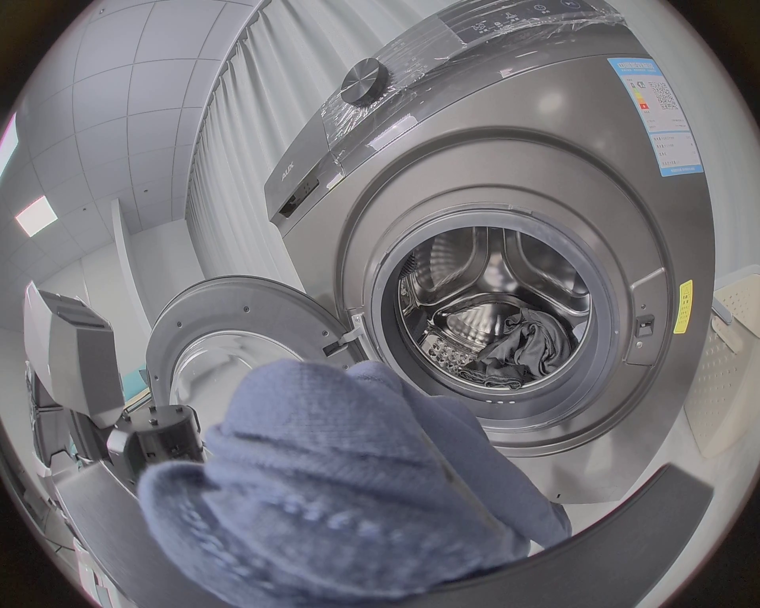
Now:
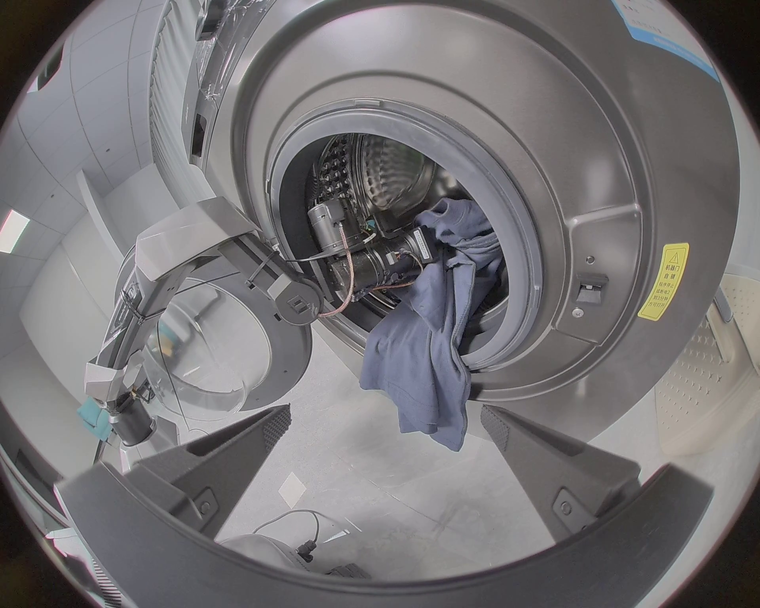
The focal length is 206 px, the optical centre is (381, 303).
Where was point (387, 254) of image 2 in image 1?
moved
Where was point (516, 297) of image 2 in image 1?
[604, 341]
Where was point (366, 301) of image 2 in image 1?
[434, 376]
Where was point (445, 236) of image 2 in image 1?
[526, 311]
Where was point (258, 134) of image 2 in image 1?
[392, 209]
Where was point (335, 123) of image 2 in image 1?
[491, 218]
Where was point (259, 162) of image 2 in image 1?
[381, 234]
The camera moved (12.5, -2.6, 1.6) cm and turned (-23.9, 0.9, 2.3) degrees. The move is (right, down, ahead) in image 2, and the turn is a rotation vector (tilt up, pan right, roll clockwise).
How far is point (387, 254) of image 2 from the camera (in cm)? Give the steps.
Match in image 1: it moved, so can't triangulate
Depth ≈ 23.5 cm
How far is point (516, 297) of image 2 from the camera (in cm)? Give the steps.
Match in image 1: (604, 341)
Lens distortion: too large to triangulate
Depth ≈ 12.8 cm
